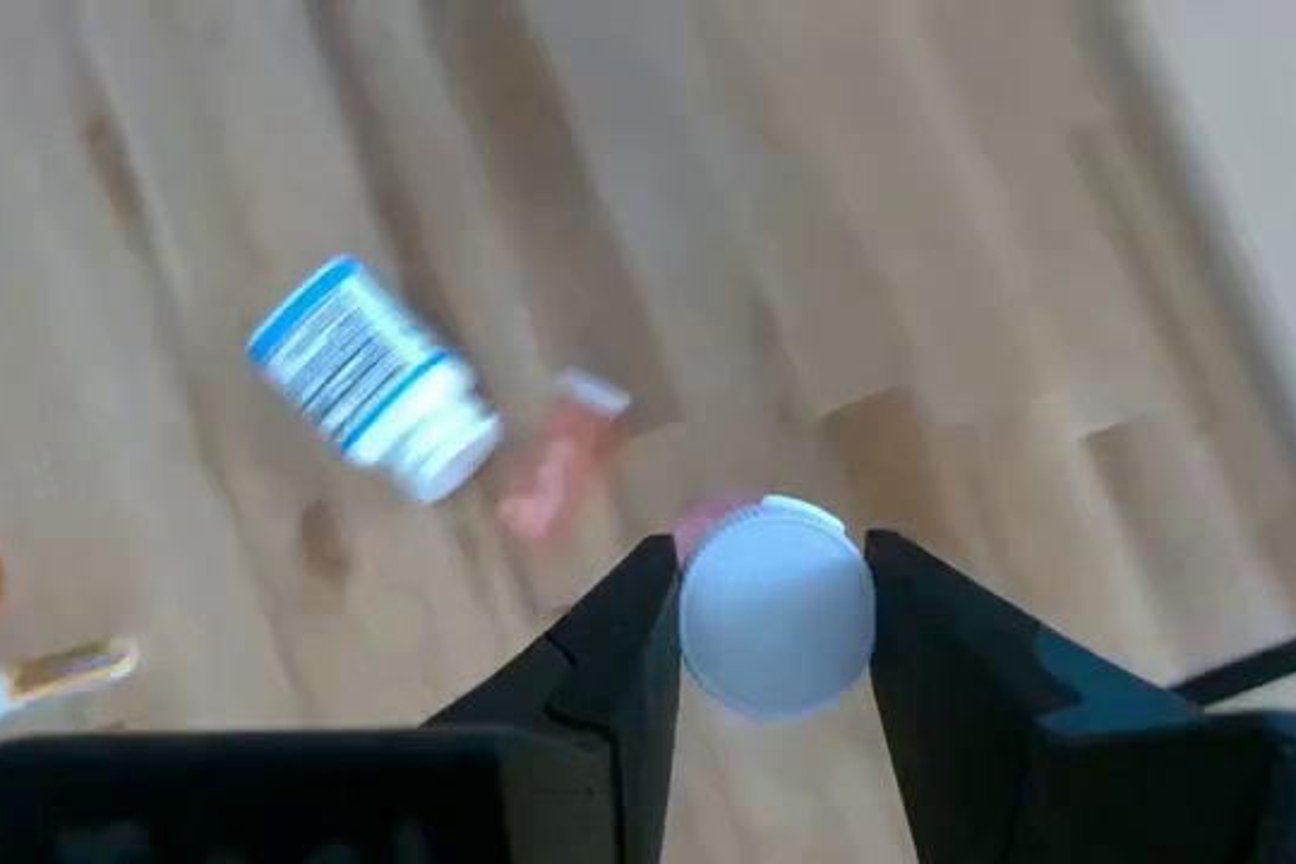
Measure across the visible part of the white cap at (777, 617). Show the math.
Actual size: about 2.7 cm
Edge pixels: (777, 498), (777, 718)
Size in the image = 718 - 498 = 220 px
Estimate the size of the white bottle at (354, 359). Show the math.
Actual size: about 8.6 cm
Edge pixels: (292, 296), (470, 475)
Size in the image = sqrt((470 - 292)^2 + (475 - 296)^2) = 252 px
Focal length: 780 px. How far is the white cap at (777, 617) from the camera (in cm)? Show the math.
Depth = focal length * actual size / size in the image = 780 * 2.7 / 220 = 9.6 cm
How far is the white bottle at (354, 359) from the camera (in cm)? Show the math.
Depth = focal length * actual size / size in the image = 780 * 8.6 / 252 = 26.6 cm
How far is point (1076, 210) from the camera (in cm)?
30.3
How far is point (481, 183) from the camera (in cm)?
31.0
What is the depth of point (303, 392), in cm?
26.8
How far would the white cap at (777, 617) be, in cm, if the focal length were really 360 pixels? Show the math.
Depth = focal length * actual size / size in the image = 360 * 2.7 / 220 = 4.4 cm
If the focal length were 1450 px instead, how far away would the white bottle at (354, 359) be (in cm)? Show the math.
Depth = focal length * actual size / size in the image = 1450 * 8.6 / 252 = 49.5 cm
